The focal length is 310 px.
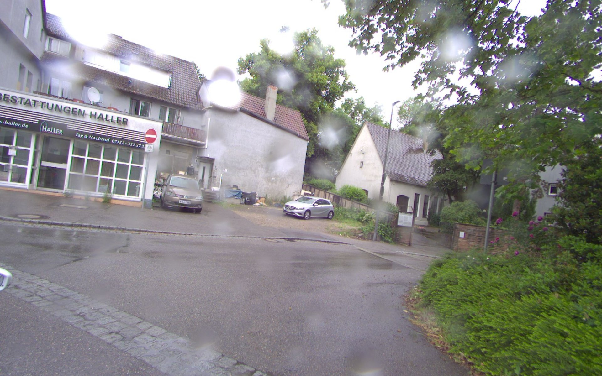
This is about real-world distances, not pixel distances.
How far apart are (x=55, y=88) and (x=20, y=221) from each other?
706 inches

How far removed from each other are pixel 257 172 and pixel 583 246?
24.1 metres

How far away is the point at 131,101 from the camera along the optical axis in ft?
74.8

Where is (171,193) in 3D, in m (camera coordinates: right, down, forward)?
(-6.21, -0.15, 14.69)

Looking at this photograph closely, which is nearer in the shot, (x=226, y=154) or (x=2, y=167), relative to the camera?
(x=2, y=167)

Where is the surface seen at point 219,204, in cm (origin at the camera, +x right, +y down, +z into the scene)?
(-596, 57, 2217)

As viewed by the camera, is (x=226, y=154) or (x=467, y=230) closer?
(x=467, y=230)

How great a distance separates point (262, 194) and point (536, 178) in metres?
23.0

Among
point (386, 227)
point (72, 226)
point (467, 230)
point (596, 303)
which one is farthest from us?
point (467, 230)

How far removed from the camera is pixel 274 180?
27487 millimetres

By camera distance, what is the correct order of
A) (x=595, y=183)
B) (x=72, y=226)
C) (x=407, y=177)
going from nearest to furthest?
(x=595, y=183) < (x=72, y=226) < (x=407, y=177)

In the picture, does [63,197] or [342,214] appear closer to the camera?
[63,197]

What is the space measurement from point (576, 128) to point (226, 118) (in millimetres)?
23790

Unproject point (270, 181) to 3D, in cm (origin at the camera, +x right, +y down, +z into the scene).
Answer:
(-284, -124, 2729)

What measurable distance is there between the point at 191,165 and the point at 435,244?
1962cm

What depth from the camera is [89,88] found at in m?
21.3

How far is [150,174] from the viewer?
45.5 ft

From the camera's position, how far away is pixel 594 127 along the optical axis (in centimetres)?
389

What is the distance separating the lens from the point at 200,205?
1525 centimetres

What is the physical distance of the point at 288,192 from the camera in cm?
2821

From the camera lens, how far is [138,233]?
8411mm

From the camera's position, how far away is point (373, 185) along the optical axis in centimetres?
3237

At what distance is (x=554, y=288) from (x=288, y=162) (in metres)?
25.3
